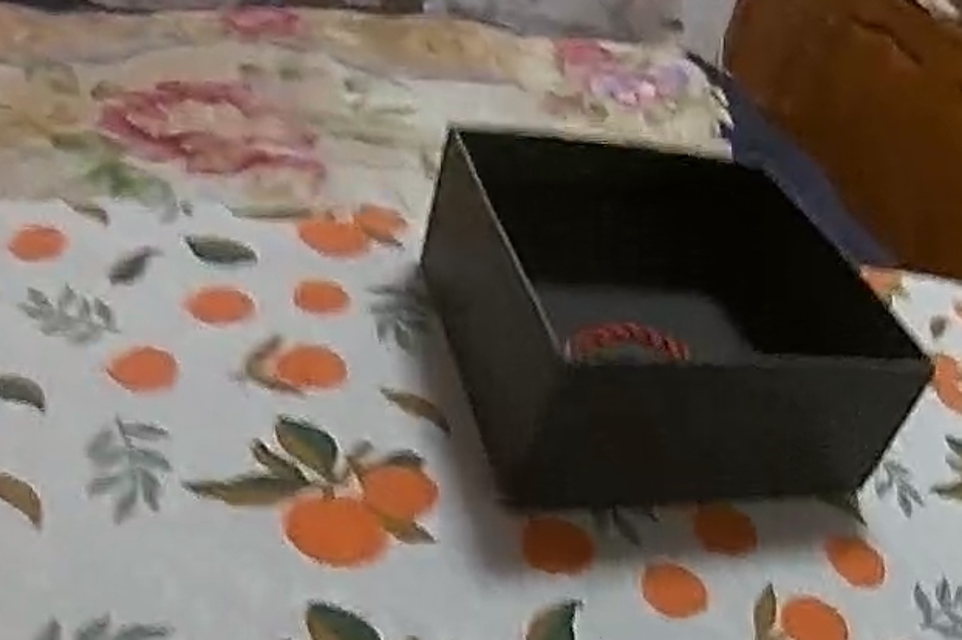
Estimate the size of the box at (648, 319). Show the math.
True size: about 14.8 cm
Edges: (440, 319), (894, 319)
Apparent size = 894 - 440 = 454 px
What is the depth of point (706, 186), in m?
0.352
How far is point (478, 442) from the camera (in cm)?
28.3
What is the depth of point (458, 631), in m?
0.231
